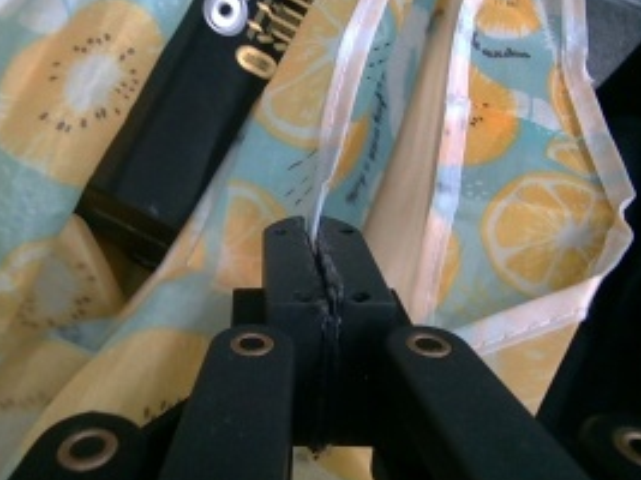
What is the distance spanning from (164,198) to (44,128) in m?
0.046

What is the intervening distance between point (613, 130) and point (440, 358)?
0.350 metres

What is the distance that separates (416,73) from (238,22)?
0.063 meters

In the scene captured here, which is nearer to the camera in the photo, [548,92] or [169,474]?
[169,474]

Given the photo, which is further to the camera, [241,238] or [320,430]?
[241,238]

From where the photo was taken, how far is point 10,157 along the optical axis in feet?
0.444

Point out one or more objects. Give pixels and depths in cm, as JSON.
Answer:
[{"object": "long black box", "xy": [202, 85], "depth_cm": 14.4}]

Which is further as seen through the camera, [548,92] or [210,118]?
[548,92]

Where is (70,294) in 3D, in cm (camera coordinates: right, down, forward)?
(-6.4, 1.4, 12.8)

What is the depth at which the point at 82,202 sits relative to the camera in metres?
0.131

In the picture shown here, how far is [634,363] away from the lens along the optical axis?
0.269 metres

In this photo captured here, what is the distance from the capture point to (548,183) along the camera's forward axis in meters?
0.172

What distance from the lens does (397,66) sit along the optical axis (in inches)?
6.99

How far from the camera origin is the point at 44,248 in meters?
0.124

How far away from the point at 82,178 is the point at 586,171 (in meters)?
0.154

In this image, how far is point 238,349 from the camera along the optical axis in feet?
0.234

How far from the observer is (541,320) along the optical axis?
138mm

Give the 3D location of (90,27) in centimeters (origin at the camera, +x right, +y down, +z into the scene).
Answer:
(-6.8, -6.3, 14.6)
